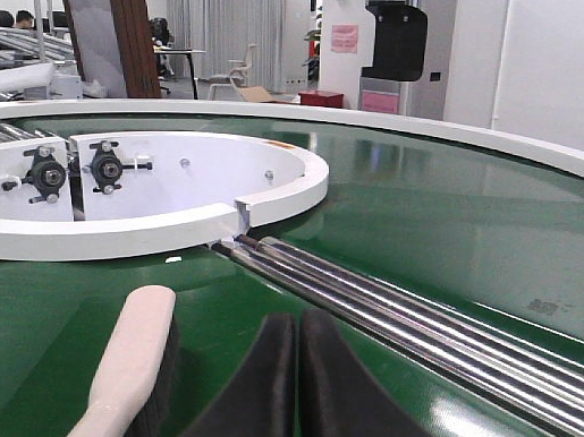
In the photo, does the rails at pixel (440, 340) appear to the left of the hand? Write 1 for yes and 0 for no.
0
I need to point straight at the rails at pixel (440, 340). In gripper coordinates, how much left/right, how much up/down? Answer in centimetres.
Shift 13.1 cm right and 20.6 cm down.
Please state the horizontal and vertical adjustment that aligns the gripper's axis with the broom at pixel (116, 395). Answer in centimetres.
Move 9.4 cm left and 13.3 cm down.
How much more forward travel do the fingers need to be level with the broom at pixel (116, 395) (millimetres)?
Still 151 mm.
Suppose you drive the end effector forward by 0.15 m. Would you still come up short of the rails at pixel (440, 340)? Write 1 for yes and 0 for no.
1
